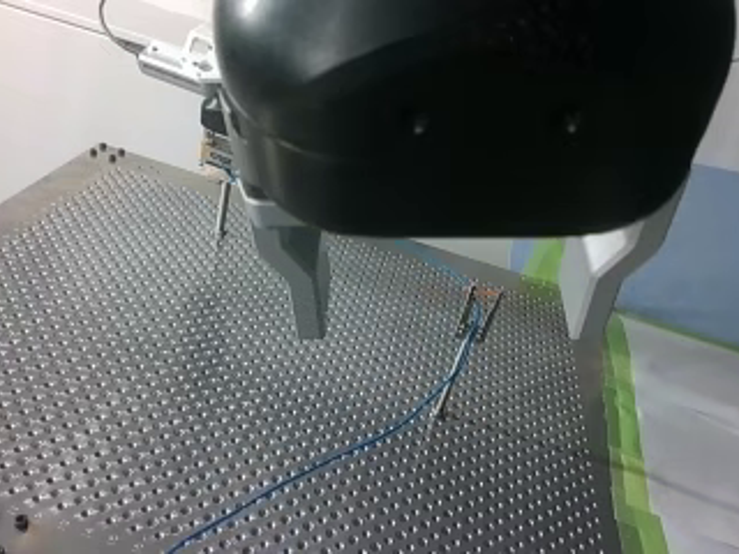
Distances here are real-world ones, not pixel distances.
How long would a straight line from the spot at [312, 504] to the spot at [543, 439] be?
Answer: 0.287 m
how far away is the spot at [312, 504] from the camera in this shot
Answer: 0.619 m
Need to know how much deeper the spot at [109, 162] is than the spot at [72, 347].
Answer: 0.360 m
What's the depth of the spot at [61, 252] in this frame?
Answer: 0.850 m
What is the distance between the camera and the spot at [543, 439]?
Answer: 0.769 m
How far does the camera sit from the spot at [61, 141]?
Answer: 1.648 m
